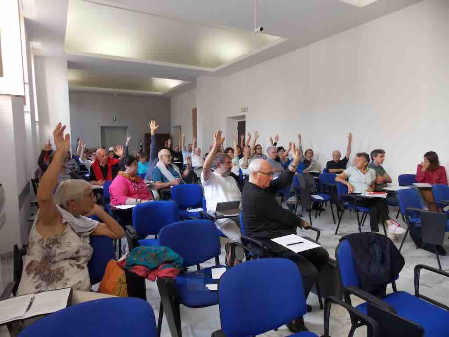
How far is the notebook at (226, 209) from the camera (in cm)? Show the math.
Edges: (215, 209), (239, 208)
Physical span ≈ 23.6 cm
Span in pixels = √((239 − 215)² + (209 − 208)²) = 24 px
Focal length ≈ 300 px
Depth = focal length × physical span ÷ span in pixels = 300 × 23.6 ÷ 24 = 295.0 cm
